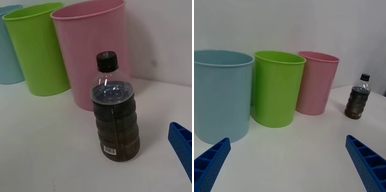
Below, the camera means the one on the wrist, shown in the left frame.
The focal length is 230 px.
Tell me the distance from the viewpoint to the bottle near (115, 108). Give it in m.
0.337 m

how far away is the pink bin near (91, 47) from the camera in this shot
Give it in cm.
44.7 cm

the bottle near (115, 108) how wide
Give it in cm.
6.5 cm

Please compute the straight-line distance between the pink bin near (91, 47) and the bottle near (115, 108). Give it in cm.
15.0 cm

